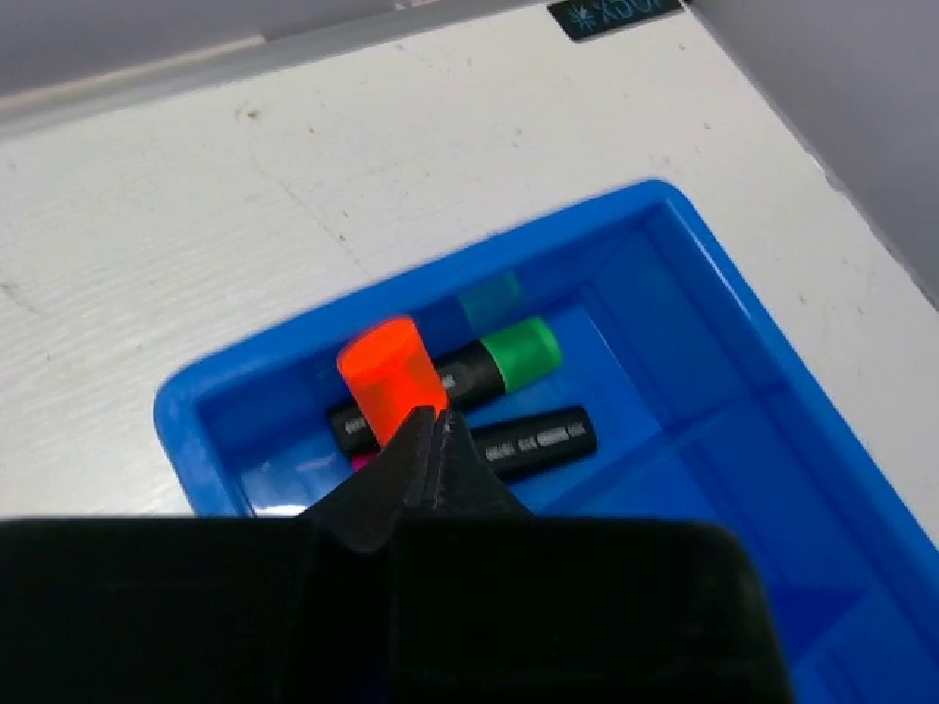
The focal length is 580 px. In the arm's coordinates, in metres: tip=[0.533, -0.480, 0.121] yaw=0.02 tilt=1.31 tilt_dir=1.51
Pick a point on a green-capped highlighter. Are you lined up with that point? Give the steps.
Green-capped highlighter: pixel (517, 352)
Spot straight below the gripper: (378, 491)
Gap right in the picture: about 0.054 m
Gap up in the picture: about 0.059 m
Picture right, in the arm's axes = (cos(yaw), sin(yaw)) = (cos(0.02), sin(0.02)) = (1.000, 0.020)
Picture up, in the arm's axes = (-sin(yaw), cos(yaw)) = (-0.020, 1.000)
Move = gap right * picture right + gap up * picture up = 0.054 * (1.000, 0.020) + 0.059 * (-0.020, 1.000) = (0.053, 0.060) m
Goal = tip + move = (0.533, -0.480) + (0.053, 0.060) = (0.586, -0.420) m
Length of the move = sqrt(0.053^2 + 0.060^2) = 0.080 m
Lined up (within 0.02 m)? 0.080 >= 0.02, so no
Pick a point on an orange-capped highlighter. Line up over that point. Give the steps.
Orange-capped highlighter: pixel (389, 374)
Spot straight below the gripper: (378, 491)
Gap right in the picture: about -0.012 m
Gap up in the picture: about 0.015 m
Picture right, in the arm's axes = (cos(yaw), sin(yaw)) = (cos(0.02), sin(0.02)) = (1.000, 0.020)
Picture up, in the arm's axes = (-sin(yaw), cos(yaw)) = (-0.020, 1.000)
Move = gap right * picture right + gap up * picture up = -0.012 * (1.000, 0.020) + 0.015 * (-0.020, 1.000) = (-0.012, 0.015) m
Goal = tip + move = (0.533, -0.480) + (-0.012, 0.015) = (0.521, -0.465) m
Length of the move = sqrt((-0.012)^2 + 0.015^2) = 0.019 m
Lined up to begin with (within 0.02 m)? 0.019 < 0.02, so yes
